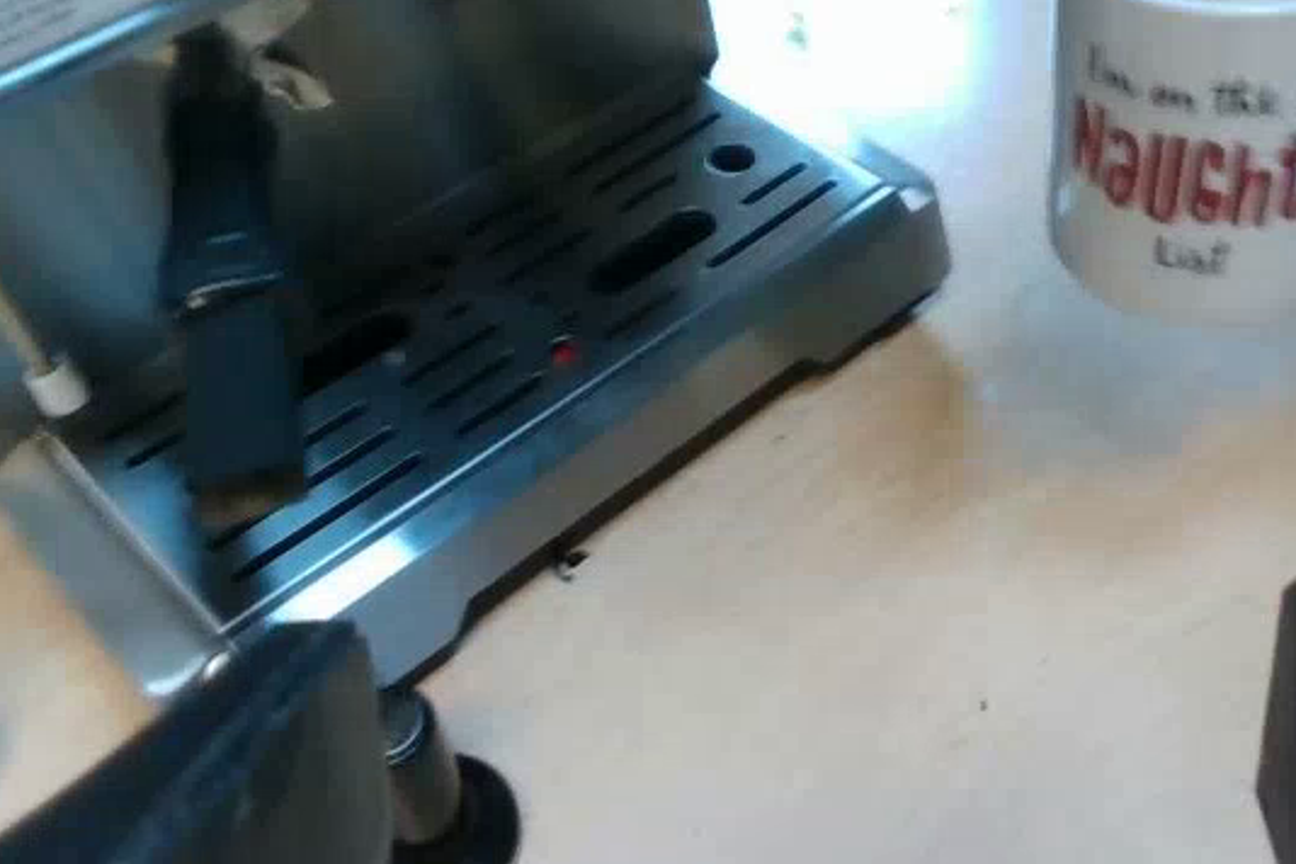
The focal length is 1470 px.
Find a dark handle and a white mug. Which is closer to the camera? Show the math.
Dark handle: at (226, 307), depth ≈ 30.4 cm
White mug: at (1231, 76), depth ≈ 33.5 cm
Compare the depths: 30.4 < 33.5
Closer: dark handle
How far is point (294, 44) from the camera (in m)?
0.460
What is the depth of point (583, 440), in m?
0.470
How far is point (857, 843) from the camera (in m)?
0.425
